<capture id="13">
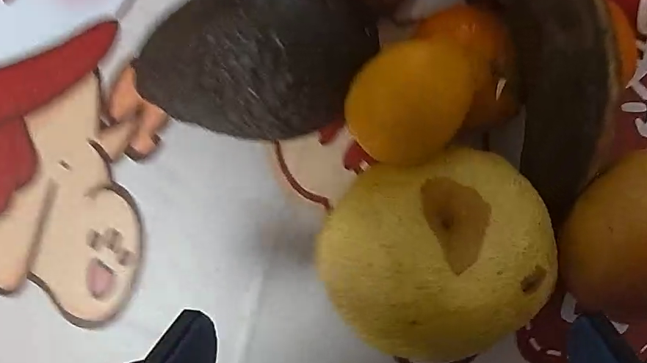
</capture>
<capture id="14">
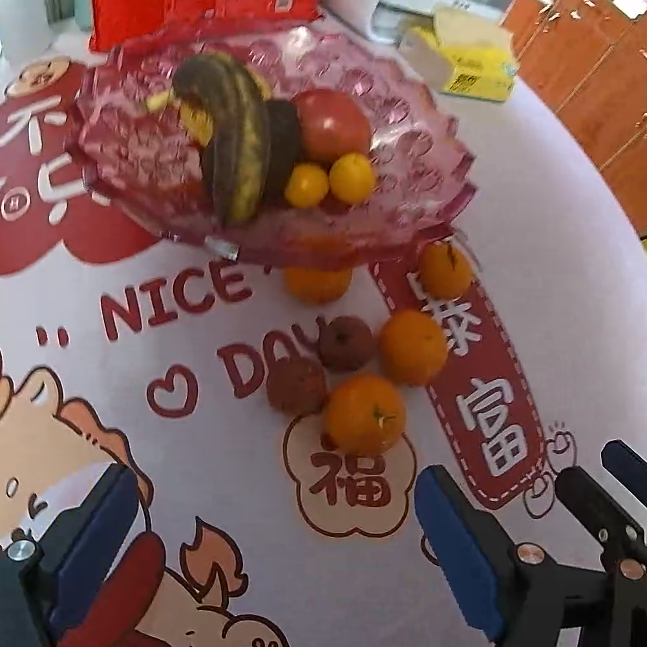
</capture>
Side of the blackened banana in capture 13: right.
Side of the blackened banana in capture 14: left.
